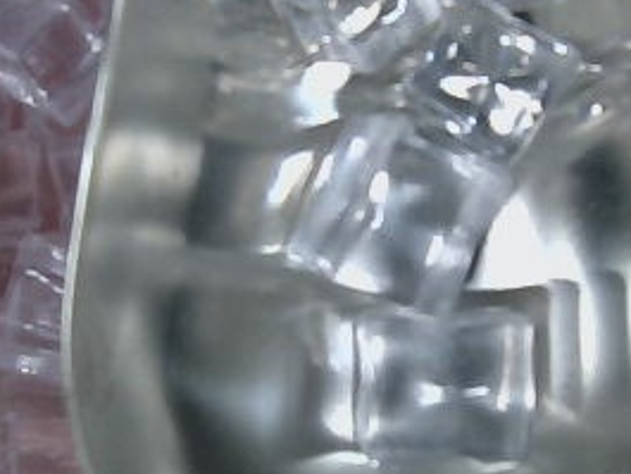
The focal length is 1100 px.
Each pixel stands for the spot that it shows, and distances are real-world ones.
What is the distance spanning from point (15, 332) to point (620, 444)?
0.411 ft

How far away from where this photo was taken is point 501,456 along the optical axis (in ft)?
0.511

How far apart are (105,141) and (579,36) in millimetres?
75

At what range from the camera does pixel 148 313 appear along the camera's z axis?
0.515 feet

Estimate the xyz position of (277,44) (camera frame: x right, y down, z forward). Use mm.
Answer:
(-6, -29, 174)

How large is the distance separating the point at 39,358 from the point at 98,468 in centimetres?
8.5

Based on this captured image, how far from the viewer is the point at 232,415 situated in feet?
0.511

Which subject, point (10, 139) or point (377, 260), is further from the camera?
point (10, 139)

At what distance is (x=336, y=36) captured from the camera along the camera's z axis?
173 millimetres

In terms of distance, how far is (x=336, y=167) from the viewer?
169mm

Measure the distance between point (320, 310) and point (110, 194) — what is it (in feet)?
0.113

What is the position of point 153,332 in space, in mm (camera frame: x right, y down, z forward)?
(-23, 14, 156)

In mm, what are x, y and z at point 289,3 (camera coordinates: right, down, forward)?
(-4, -35, 174)

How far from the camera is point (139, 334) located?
0.155m

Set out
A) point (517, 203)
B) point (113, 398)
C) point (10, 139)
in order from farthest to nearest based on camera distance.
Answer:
point (10, 139), point (517, 203), point (113, 398)

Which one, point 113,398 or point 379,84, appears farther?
point 379,84

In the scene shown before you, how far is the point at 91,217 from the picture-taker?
156 mm

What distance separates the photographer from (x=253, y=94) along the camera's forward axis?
0.566ft

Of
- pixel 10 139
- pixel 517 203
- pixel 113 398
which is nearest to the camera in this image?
pixel 113 398

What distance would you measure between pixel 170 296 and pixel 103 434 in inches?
0.94

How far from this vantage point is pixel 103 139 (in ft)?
0.528

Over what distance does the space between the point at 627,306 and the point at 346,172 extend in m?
0.047

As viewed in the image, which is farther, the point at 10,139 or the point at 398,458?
the point at 10,139
